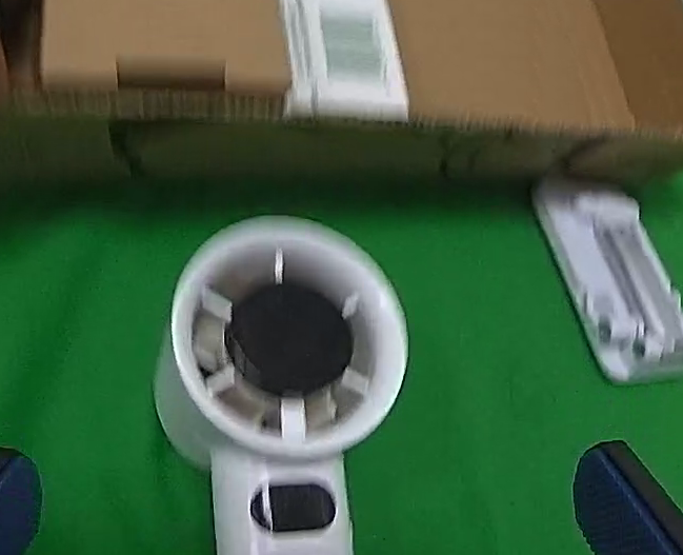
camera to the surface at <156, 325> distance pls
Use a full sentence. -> From the viewpoint of this photo, the surface at <156, 325> is 217 mm away.
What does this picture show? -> A white device with a round, fan-like head lies on a green surface between two dark gripper tips, with a cardboard box behind it and a flat white item to the right.
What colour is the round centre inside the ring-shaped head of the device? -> The round centre is black.
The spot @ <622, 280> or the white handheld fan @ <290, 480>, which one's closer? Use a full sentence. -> Looking at the white handheld fan @ <290, 480> and the spot @ <622, 280>, the camera sits closer to the white handheld fan.
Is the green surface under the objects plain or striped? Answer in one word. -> Plain
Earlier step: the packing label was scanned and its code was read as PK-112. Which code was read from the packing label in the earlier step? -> PK-112
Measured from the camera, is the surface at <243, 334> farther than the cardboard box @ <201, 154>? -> Nope
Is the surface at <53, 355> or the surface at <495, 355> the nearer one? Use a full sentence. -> Weighing the surface at <53, 355> against the surface at <495, 355> for camera distance, the nearer is the surface at <53, 355>.
